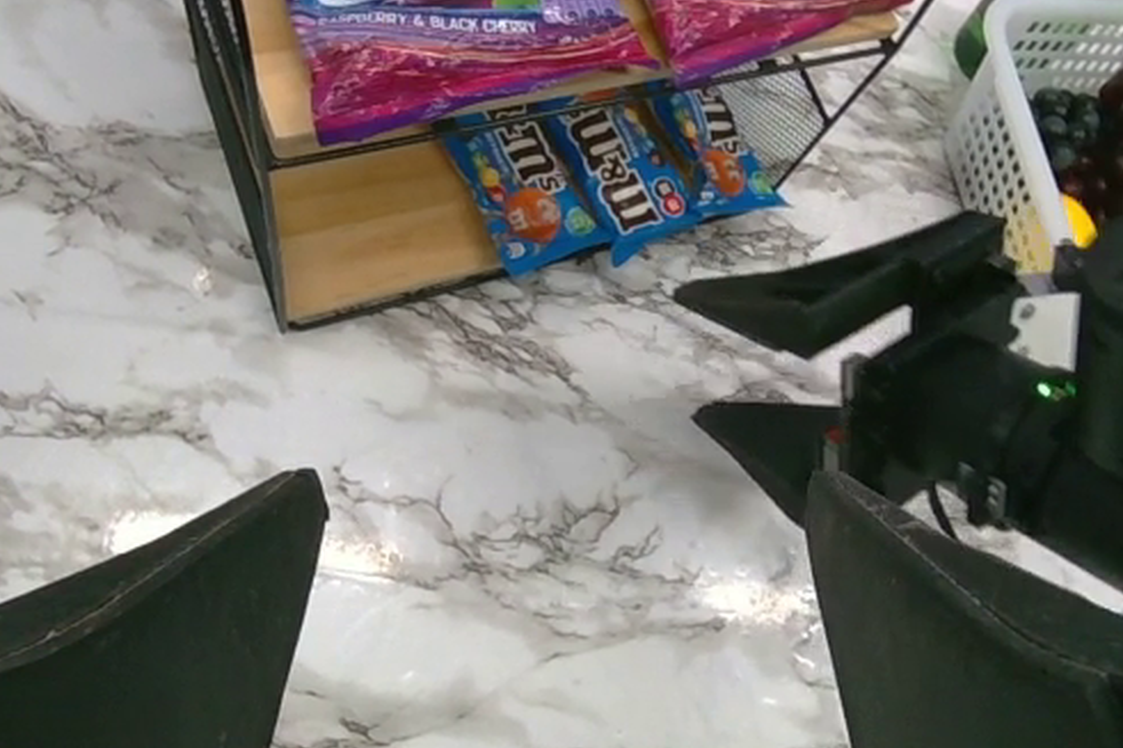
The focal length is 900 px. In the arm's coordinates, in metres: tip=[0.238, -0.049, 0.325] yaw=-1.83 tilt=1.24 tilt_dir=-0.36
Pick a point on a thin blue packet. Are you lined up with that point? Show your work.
Thin blue packet: at (620, 170)
Going straight down, the gripper lands at: (404, 634)
Error right in the image ≈ 0.100 m
Error up in the image ≈ 0.251 m
Image right, in the arm's axes = (cos(yaw), sin(yaw)) = (cos(-1.83), sin(-1.83)) = (-0.256, -0.967)
Image up, in the arm's axes = (-sin(yaw), cos(yaw)) = (0.967, -0.256)
Move = error right × image right + error up × image up = 0.100 × (-0.256, -0.967) + 0.251 × (0.967, -0.256) = (0.217, -0.161) m
Target = tip + move = (0.238, -0.049) + (0.217, -0.161) = (0.455, -0.210) m
Distance to move = √(0.217² + (-0.161)²) = 0.270 m
Lined up (within 0.02 m)? 0.270 ≥ 0.02, so no
